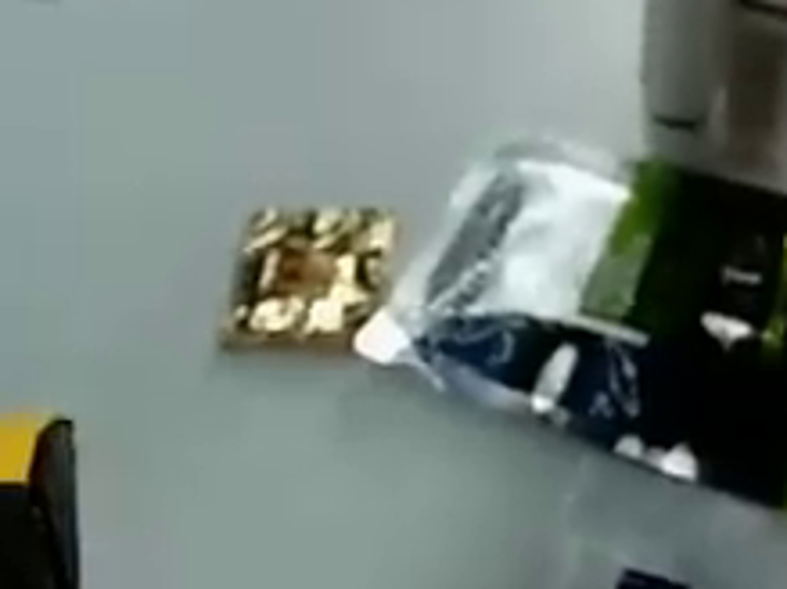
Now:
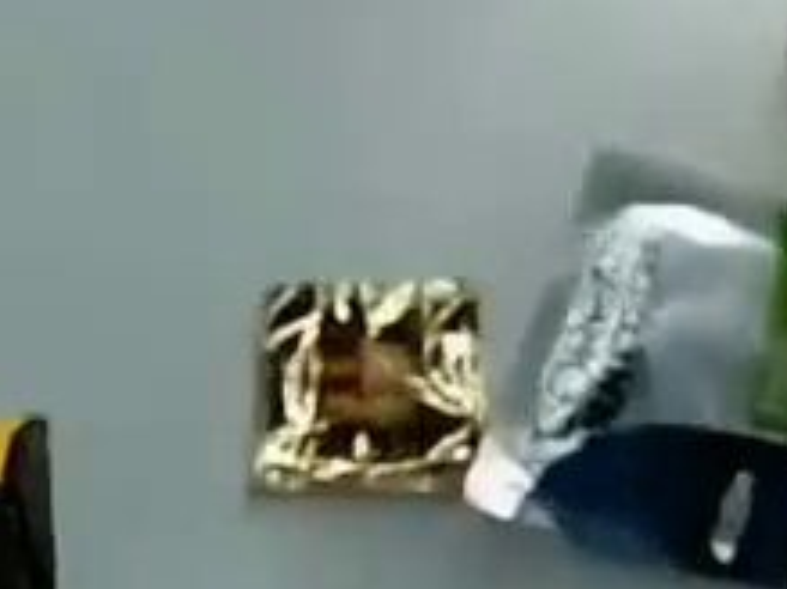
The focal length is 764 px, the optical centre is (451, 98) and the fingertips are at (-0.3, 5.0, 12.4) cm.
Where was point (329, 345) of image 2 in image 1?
[287, 250]
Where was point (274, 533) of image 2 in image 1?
[238, 379]
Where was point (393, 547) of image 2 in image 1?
[312, 384]
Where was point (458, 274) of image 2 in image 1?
[379, 206]
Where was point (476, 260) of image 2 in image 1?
[396, 197]
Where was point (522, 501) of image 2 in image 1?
[400, 353]
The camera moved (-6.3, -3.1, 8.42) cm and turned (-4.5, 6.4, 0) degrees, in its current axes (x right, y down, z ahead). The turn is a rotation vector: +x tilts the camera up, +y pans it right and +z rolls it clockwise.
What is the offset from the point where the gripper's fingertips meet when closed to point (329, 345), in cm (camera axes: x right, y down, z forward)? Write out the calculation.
In image 1: (287, 250)
Lens distortion: small
Without the rotation = (287, 250) rotated by (4.5, -6.4, 0) degrees = (198, 192)
Shift in y = 192 - 345 = -153 px
Pixels from centre = 192 - 98 = 94 px
Depth = (focal length * move down - pixels from centre * move ahead) / shift = (764 * (-3.1) - 94 * 8.42) / (-153) = (-2368.4 - 791.48) / (-153) = -3159.88 / (-153) = 20.7 cm
Right of the camera: about -3.5 cm
Down from the camera: about 7.0 cm
From the fingertips = (right, down, depth) - fingertips = (-3.5, 7.0, 20.7) - (-0.3, 5.0, 12.4) = (-3.2, 2.0, 8.3) cm
Between the fingers? no
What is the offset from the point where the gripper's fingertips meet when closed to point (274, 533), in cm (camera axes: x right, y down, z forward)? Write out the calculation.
In image 1: (238, 379)
Lens distortion: too large to triangulate
Estimated depth: about 16.8 cm
Right of the camera: about -4.5 cm
Down from the camera: about 11.1 cm
From the fingertips = (right, down, depth) - fingertips = (-4.5, 11.1, 16.8) - (-0.3, 5.0, 12.4) = (-4.2, 6.1, 4.4) cm
Between the fingers? no
